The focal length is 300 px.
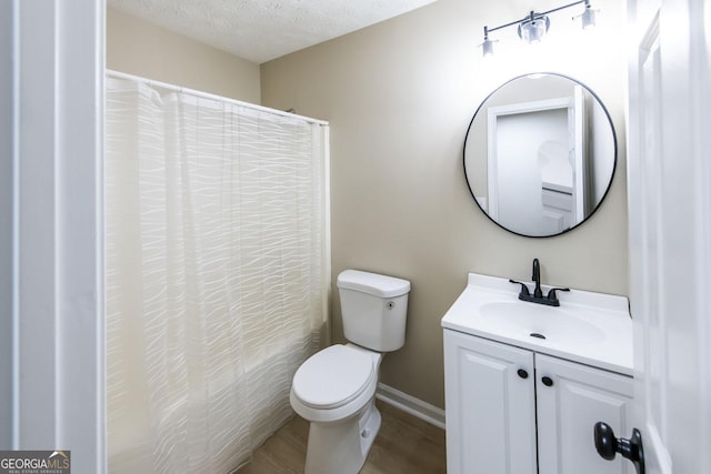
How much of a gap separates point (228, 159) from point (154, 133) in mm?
336

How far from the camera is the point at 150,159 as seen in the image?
47.4 inches

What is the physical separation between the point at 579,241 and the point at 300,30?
1.98 m

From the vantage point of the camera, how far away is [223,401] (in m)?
1.50

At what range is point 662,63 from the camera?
1.42 ft

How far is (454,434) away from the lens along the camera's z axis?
121 cm

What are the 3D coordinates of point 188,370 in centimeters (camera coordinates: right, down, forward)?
(-77, 61, 139)

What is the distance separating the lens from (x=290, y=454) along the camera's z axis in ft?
5.32

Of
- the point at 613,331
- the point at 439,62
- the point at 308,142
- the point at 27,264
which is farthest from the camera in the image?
the point at 308,142

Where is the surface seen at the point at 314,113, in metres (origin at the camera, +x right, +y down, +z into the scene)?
(-0.29, -0.88, 2.16)

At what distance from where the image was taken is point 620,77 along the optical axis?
1240 millimetres

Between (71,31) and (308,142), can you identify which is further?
(308,142)

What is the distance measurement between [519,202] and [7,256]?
1657 mm

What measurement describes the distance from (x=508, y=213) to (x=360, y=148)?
974mm

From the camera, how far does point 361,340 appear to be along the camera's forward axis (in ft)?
5.98

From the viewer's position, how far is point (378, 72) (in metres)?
1.85

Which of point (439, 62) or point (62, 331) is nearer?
point (62, 331)

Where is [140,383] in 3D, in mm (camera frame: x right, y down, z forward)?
(-865, 590, 1219)

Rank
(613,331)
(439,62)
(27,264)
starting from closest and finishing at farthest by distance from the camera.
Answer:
(27,264)
(613,331)
(439,62)

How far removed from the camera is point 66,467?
309 mm

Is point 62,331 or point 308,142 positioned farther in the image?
point 308,142

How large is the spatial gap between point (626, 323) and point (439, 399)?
3.35 ft

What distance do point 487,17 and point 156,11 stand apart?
1.81 m
